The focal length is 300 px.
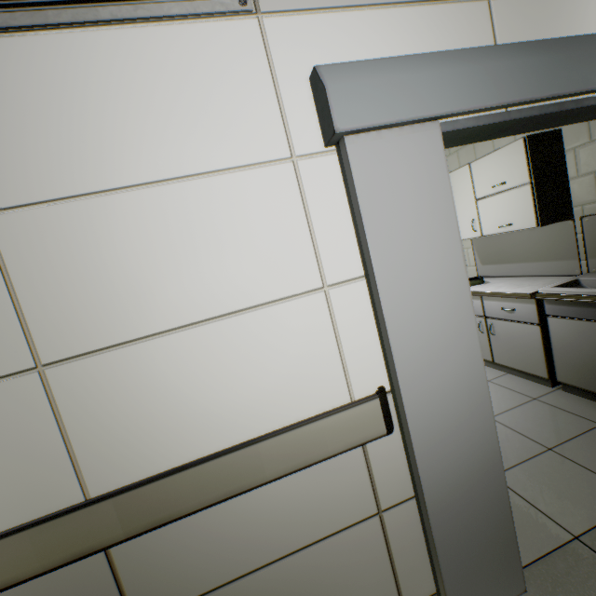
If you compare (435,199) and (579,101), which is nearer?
(435,199)

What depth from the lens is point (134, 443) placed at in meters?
1.04

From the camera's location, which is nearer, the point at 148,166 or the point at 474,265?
the point at 148,166

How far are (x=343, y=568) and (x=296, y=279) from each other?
1.23 metres

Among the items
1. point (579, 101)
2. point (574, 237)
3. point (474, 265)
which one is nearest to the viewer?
point (579, 101)

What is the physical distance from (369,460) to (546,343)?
250 centimetres

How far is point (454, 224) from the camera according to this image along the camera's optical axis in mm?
1186

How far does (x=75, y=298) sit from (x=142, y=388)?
0.37 m

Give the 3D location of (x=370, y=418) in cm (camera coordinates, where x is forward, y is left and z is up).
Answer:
(119, -29, -48)

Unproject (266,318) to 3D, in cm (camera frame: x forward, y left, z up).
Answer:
(112, 12, -8)

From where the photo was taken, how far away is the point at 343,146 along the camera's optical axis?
109cm

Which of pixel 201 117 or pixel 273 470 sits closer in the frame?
pixel 201 117

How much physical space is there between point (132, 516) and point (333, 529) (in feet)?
2.55

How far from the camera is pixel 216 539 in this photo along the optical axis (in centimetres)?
113

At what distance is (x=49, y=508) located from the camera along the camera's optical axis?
996 mm

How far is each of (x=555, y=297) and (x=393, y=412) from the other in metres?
2.15

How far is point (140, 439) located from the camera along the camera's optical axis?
1.05 meters

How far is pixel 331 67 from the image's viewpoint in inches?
40.5

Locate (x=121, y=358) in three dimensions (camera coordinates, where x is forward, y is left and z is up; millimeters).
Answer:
(1019, 603, -208)

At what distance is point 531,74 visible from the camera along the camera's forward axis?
1168mm

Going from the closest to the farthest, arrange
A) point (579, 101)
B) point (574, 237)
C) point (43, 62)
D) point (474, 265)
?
point (43, 62)
point (579, 101)
point (574, 237)
point (474, 265)

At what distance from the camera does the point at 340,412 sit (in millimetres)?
1156

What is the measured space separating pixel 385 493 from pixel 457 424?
43 centimetres
